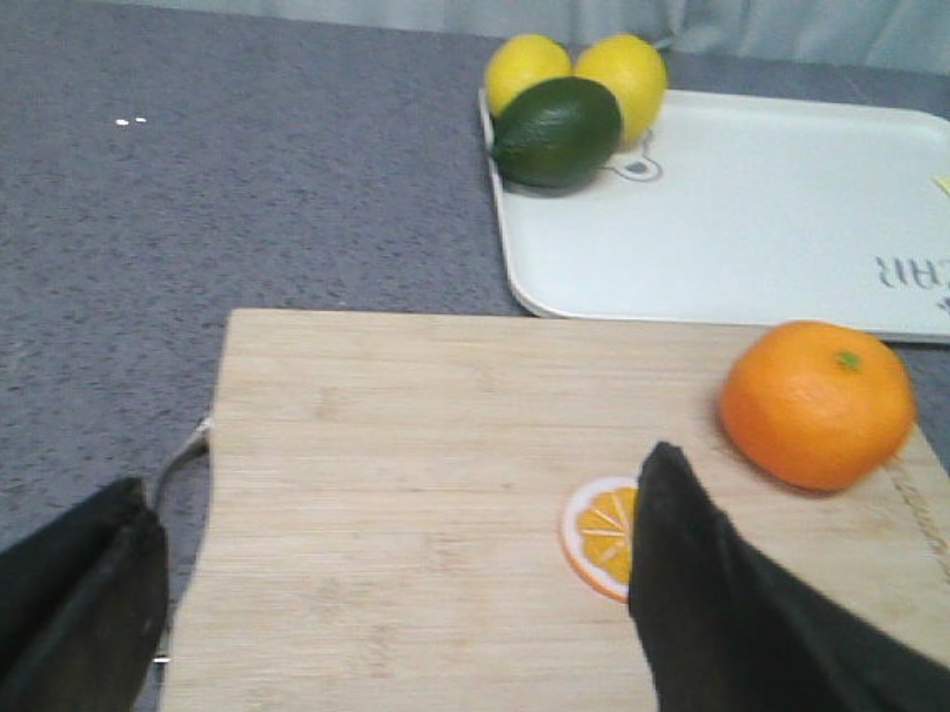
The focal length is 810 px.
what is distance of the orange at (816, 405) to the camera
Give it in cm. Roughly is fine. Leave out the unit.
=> 33
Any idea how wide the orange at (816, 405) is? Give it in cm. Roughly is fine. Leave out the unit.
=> 7
